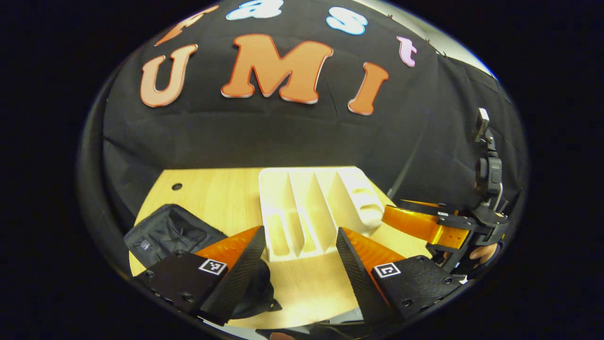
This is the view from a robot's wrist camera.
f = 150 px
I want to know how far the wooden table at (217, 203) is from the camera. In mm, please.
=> Roughly 480 mm from the viewpoint.
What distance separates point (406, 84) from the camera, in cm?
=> Looks like 47.8 cm.
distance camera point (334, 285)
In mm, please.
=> That's 296 mm.
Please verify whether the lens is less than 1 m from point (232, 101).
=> Yep
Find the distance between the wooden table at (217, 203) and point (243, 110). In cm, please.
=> ~39.8 cm
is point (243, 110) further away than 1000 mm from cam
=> Nope
